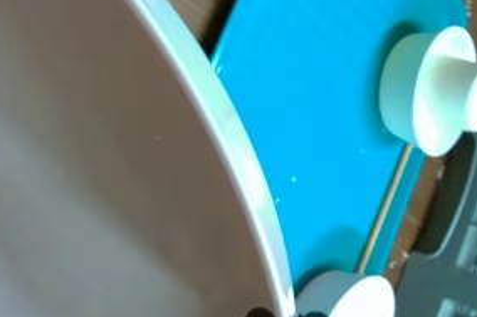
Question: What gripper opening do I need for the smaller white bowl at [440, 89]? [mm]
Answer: 96

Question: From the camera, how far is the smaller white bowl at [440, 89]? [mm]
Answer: 472

